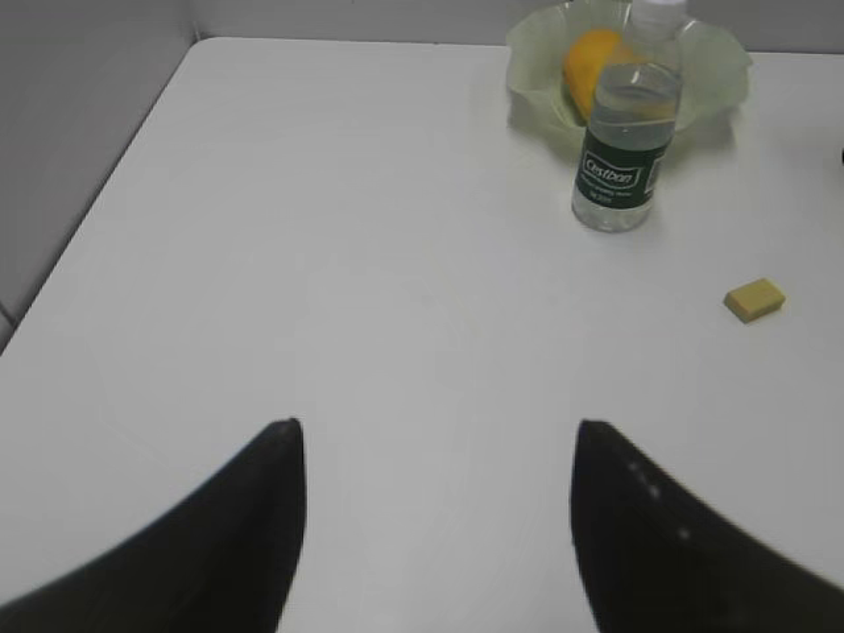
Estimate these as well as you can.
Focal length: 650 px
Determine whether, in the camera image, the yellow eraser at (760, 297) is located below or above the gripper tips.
above
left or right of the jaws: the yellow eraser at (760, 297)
right
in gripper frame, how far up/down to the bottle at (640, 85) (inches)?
up 2
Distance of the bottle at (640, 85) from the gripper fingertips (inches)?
14
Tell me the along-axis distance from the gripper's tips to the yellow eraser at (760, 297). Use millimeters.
305
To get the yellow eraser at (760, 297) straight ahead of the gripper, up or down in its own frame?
down
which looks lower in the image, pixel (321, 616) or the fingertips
pixel (321, 616)
